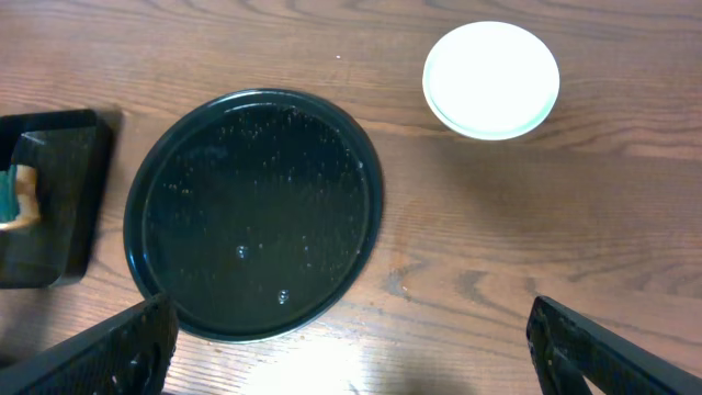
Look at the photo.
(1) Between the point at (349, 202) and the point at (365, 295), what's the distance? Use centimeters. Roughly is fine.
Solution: Somewhere around 13 centimeters.
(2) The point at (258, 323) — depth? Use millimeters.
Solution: Estimated at 452 millimeters.
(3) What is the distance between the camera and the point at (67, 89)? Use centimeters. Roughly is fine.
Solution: The point at (67, 89) sits about 62 centimeters away.
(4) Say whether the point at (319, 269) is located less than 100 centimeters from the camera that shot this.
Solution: yes
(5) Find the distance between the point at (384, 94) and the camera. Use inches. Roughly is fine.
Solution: 21 inches or so.
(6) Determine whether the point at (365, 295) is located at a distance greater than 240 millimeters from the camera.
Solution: yes
